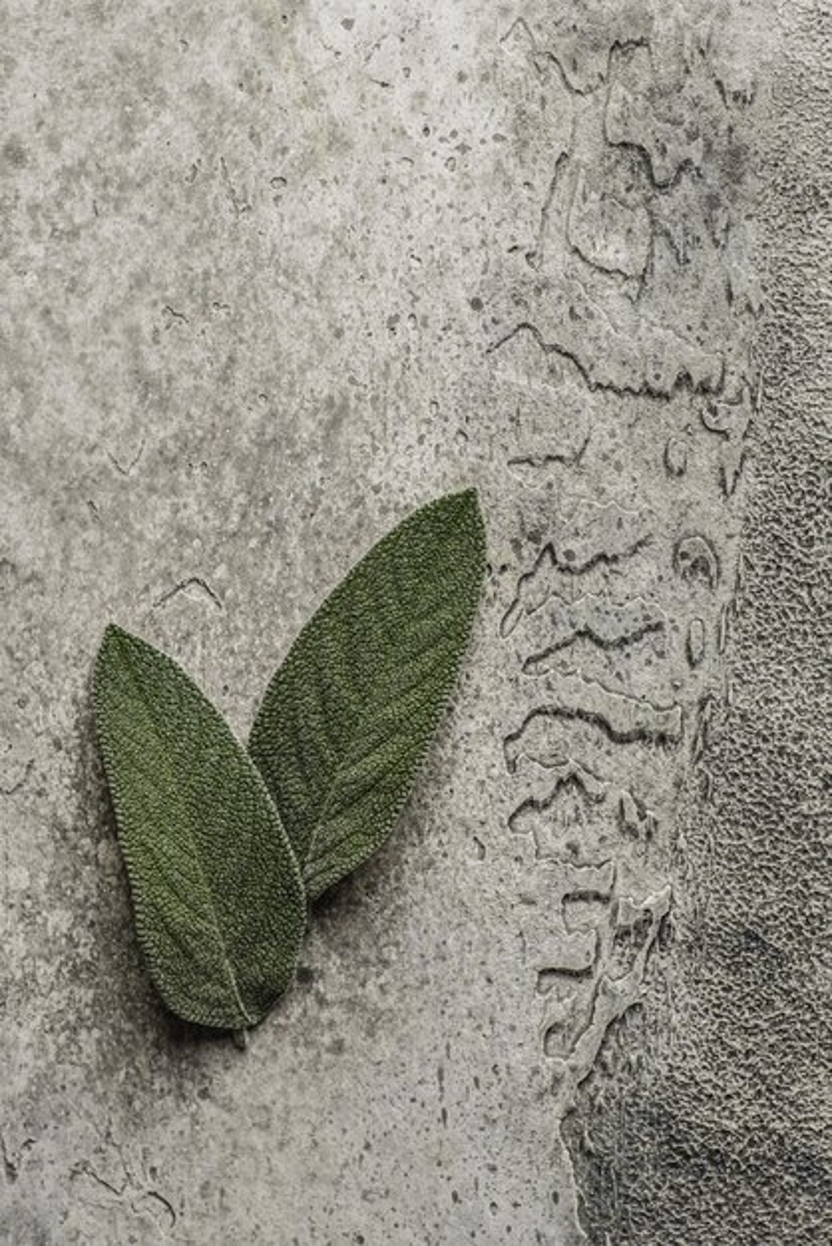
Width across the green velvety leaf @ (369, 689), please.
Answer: About 0.022 meters.
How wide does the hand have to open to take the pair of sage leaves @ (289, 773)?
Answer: About 0.048 meters.
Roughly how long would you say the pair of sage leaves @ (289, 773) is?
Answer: About 0.079 meters.
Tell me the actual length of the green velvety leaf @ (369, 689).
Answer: About 0.059 meters.
